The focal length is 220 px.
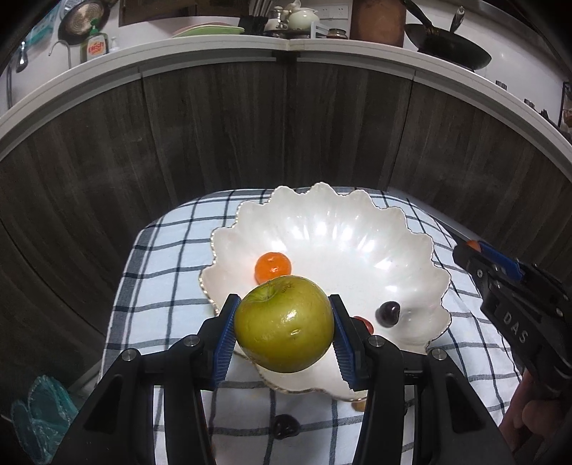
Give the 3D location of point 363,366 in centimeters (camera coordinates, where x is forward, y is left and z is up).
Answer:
(6.3, -2.7, -4.2)

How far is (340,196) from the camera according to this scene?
0.32m

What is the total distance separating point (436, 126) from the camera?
0.37 meters

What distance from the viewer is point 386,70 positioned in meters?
0.36

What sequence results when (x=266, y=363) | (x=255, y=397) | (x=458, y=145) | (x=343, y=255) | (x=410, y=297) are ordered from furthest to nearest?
(x=458, y=145) → (x=343, y=255) → (x=410, y=297) → (x=255, y=397) → (x=266, y=363)

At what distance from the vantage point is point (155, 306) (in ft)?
0.80

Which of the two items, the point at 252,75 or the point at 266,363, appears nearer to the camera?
the point at 266,363

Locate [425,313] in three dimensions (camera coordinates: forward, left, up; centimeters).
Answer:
(20.5, -16.4, -8.1)

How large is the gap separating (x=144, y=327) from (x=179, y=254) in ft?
0.41

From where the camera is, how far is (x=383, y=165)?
537 millimetres

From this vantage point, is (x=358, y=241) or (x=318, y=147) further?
(x=318, y=147)

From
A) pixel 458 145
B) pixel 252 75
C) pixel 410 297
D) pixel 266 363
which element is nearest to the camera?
pixel 266 363

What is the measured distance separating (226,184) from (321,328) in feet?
1.99

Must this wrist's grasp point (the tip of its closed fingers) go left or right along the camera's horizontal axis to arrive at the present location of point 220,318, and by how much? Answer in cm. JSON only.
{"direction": "left", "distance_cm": 2.7}

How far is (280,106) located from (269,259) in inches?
22.80

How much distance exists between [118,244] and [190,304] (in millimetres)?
335

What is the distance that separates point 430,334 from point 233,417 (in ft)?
0.70

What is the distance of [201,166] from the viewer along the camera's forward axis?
1.706 feet

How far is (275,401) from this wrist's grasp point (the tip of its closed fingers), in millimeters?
134

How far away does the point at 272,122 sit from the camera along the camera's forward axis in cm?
62.7

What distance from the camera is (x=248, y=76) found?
460 millimetres

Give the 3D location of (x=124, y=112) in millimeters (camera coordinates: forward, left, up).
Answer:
(288, 311, 256)

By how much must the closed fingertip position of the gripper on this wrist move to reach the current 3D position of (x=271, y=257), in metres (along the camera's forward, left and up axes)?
(0.129, 0.014, 0.019)

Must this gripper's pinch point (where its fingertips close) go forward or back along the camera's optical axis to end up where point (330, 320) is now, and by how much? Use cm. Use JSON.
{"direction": "back", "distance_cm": 4.0}

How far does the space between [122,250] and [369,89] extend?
739 millimetres

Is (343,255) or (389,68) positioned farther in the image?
(389,68)

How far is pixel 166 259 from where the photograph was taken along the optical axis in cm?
29.7
